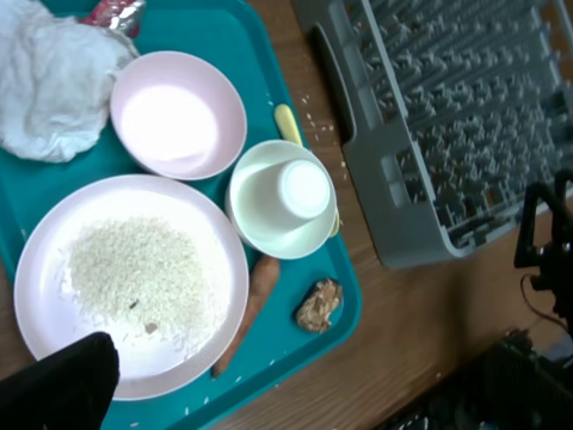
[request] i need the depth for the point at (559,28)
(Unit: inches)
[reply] Roughly 27.3 inches.
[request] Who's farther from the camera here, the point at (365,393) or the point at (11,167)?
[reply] The point at (365,393).
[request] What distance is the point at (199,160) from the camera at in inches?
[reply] Roughly 15.0 inches.
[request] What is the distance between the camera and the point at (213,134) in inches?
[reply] Roughly 15.3 inches.
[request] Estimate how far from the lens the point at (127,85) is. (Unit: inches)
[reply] Roughly 13.3 inches.
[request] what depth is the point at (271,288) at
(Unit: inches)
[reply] Roughly 15.2 inches.
